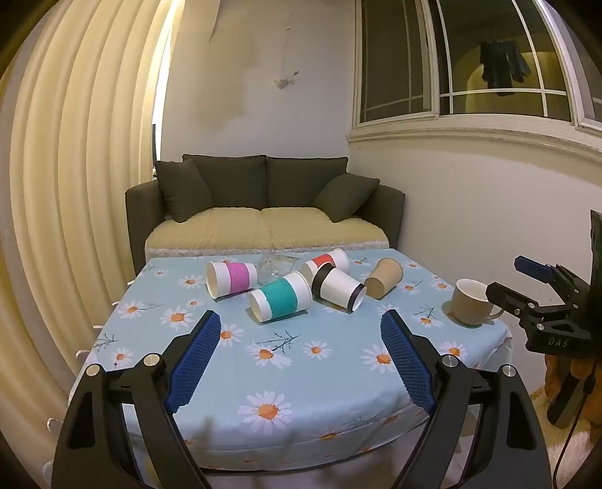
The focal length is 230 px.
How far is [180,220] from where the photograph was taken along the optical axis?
3.161 ft

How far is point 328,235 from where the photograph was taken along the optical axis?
1.011 metres

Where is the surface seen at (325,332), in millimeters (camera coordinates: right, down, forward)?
(37, 130, 360)

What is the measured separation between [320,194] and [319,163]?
0.714 feet

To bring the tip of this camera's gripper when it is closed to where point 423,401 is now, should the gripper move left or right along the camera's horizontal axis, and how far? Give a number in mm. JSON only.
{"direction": "right", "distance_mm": 44}

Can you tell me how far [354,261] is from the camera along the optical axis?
64.4 cm

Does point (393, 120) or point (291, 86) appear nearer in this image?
point (393, 120)

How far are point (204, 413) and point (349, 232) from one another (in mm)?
954

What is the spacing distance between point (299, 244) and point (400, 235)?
21.69 inches

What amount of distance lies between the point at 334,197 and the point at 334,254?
79.3cm

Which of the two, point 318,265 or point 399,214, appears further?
point 399,214

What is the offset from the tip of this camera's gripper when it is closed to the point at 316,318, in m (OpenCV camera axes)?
(0.025, 0.082, 0.265)

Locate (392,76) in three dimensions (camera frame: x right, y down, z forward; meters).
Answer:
(0.525, -1.017, 0.986)

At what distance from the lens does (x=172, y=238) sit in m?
0.845

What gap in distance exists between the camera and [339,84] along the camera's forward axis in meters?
1.377

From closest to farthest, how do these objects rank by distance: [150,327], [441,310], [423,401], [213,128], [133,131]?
[423,401] → [150,327] → [441,310] → [133,131] → [213,128]

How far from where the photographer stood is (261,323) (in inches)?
14.62

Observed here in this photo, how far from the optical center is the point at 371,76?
117.6cm

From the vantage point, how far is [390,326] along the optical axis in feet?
0.333

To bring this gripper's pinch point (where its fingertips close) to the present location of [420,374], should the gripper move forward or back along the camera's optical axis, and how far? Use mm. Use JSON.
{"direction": "back", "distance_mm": 61}

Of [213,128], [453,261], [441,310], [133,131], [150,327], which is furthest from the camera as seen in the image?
[213,128]

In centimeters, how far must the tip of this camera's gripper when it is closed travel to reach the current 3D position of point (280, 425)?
17.4

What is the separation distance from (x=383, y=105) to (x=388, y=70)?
0.815 feet

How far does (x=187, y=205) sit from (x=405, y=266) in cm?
97.8

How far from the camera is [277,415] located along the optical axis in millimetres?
211

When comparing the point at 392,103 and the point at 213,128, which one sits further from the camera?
the point at 213,128

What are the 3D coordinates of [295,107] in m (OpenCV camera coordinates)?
(-0.046, -1.002, 1.389)
